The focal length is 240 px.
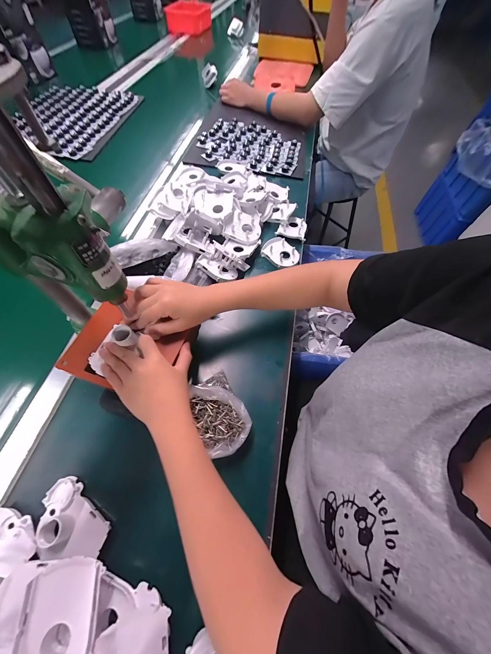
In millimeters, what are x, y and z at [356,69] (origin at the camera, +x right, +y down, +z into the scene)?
(312, -726, 670)

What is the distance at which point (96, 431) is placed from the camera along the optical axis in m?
0.356

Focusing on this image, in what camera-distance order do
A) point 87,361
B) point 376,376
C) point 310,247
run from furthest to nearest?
point 310,247 → point 87,361 → point 376,376

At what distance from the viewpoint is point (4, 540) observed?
0.891ft

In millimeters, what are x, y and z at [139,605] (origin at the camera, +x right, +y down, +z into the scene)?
(-109, 287, 244)

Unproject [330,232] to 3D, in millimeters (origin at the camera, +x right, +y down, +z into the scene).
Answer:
(538, -594, 1500)

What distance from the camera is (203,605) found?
0.207m

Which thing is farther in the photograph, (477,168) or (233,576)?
(477,168)

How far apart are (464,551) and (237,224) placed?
55.4 cm

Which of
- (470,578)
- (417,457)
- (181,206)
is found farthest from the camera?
(181,206)

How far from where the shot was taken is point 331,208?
1.361m

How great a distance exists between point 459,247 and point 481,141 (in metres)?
1.396

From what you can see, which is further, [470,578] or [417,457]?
[417,457]

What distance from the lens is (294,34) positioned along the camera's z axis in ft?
3.221

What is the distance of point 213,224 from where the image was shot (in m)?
0.509

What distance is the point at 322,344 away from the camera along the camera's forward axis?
0.807m

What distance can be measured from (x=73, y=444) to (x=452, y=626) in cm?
42.9

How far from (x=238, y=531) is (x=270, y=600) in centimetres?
5.6

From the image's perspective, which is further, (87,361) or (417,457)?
(87,361)

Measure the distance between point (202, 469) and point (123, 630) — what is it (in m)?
0.158

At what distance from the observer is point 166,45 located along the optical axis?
112.8cm

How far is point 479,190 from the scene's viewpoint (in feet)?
3.513

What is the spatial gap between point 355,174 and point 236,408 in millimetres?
1072
